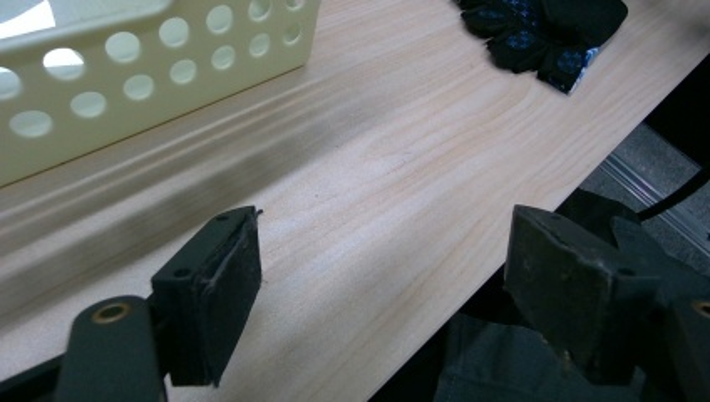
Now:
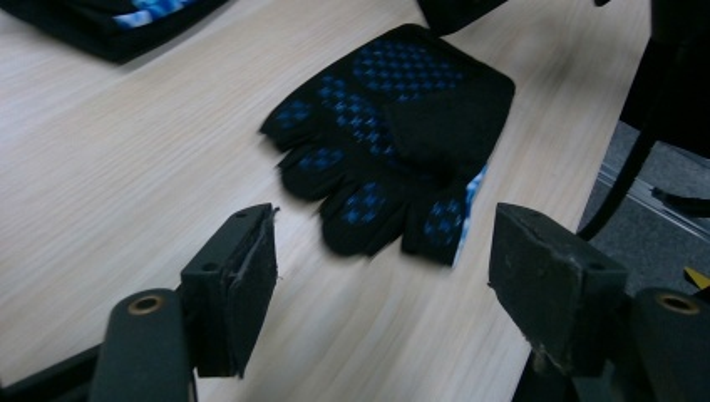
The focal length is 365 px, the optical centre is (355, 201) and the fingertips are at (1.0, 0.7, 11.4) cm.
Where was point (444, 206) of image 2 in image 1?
[571, 54]
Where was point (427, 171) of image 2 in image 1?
[561, 35]
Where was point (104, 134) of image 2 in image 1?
out of view
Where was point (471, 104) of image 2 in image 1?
[594, 8]
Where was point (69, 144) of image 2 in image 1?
out of view
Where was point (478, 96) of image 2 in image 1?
[601, 3]
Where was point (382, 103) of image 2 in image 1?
out of view
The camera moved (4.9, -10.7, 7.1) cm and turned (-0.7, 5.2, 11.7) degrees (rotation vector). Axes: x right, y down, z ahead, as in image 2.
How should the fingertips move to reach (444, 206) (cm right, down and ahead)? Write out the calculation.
Same point in image 1: (571, 54)
Lens distortion: small
Corrected for the turn = (571, 54) rotated by (0.7, -5.2, -11.7) degrees = (497, 19)
Disparity in y = 19 - 206 = -187 px
Pixels from centre = 19 - 201 = -182 px
Depth = (focal length × move down - pixels from centre × move ahead) / disparity = (365 × (-10.7) - (-182) × 7.1) / (-187) = (-3905.5 - (-1292.2)) / (-187) = -2613.3 / (-187) = 14.0 cm
Right of the camera = (x - centre x) × depth / focal length = (444 - 355) × 14.0 / 365 = 3.4 cm
Down from the camera = (y - centre y) × depth / focal length = (206 - 201) × 14.0 / 365 = 0.2 cm
Offset = (right, down, depth) - fingertips = (3.4, 0.2, 14.0) - (1.0, 0.7, 11.4) = (2.4, -0.5, 2.6) cm
Would the fingertips close on that exact spot? no
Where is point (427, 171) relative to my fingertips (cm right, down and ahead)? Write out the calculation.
Same point in image 1: (561, 35)
Lens distortion: small
Corrected for the turn = (561, 35) rotated by (0.7, -5.2, -11.7) degrees = (484, 3)
Disparity in y = 3 - 171 = -168 px
Pixels from centre = 3 - 201 = -198 px
Depth = (focal length × move down - pixels from centre × move ahead) / disparity = (365 × (-10.7) - (-198) × 7.1) / (-168) = (-3905.5 - (-1405.8)) / (-168) = -2499.7 / (-168) = 14.9 cm
Right of the camera = (x - centre x) × depth / focal length = (427 - 355) × 14.9 / 365 = 2.9 cm
Down from the camera = (y - centre y) × depth / focal length = (171 - 201) × 14.9 / 365 = -1.2 cm
Offset = (right, down, depth) - fingertips = (2.9, -1.2, 14.9) - (1.0, 0.7, 11.4) = (1.9, -1.9, 3.5) cm
Would the fingertips close on that exact spot? no
